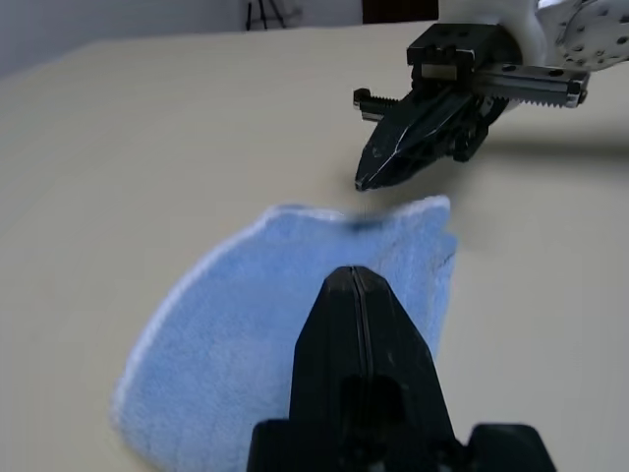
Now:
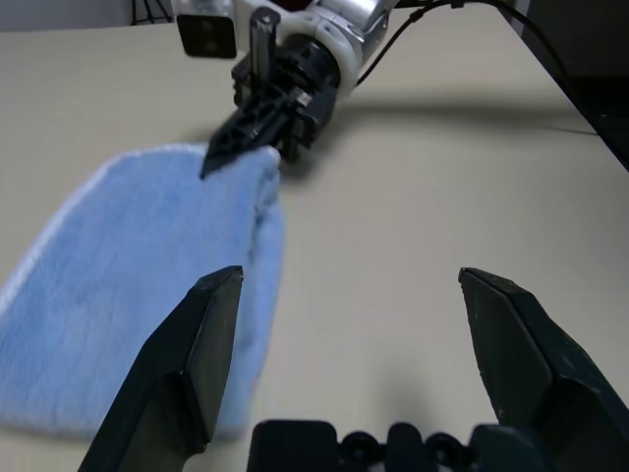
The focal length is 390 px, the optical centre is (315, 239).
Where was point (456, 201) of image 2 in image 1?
[612, 268]
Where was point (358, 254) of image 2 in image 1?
[479, 323]
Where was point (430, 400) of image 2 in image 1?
out of view
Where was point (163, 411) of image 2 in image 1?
on the gripper
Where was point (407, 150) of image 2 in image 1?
[545, 192]
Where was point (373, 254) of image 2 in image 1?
[499, 326]
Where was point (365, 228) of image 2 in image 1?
[489, 290]
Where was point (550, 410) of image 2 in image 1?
on the gripper
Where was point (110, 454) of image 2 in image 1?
on the gripper
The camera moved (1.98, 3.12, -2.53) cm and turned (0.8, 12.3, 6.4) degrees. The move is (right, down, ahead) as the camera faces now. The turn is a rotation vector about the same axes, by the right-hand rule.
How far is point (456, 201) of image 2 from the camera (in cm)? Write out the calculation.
Match in image 1: (612, 268)
Lens distortion: small
Corrected for the turn = (612, 268) rotated by (-0.8, -12.3, -6.4) degrees = (498, 245)
Parallax in y = 245 - 201 = 44 px
Pixels from centre = 245 - 239 = 6 px
Depth = (focal length × move down - pixels from centre × move ahead) / parallax = (390 × 3.12 - 6 × (-2.53)) / 44 = (1216.8 - (-15.18)) / 44 = 1231.98 / 44 = 28.0 cm
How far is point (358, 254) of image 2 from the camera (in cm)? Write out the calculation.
Match in image 1: (479, 323)
Lens distortion: small
Corrected for the turn = (479, 323) rotated by (-0.8, -12.3, -6.4) degrees = (396, 310)
Parallax in y = 310 - 254 = 56 px
Pixels from centre = 310 - 239 = 71 px
Depth = (focal length × move down - pixels from centre × move ahead) / parallax = (390 × 3.12 - 71 × (-2.53)) / 56 = (1216.8 - (-179.63)) / 56 = 1396.43 / 56 = 24.9 cm
